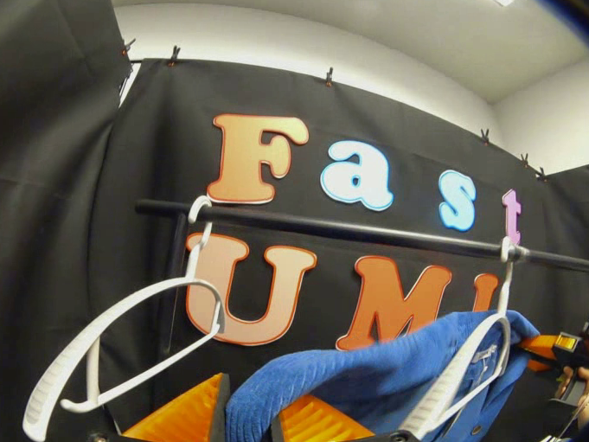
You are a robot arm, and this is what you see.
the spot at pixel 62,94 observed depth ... 15.5 inches
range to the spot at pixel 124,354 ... 21.9 inches
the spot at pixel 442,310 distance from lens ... 29.3 inches
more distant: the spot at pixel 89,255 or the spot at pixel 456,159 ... The spot at pixel 456,159
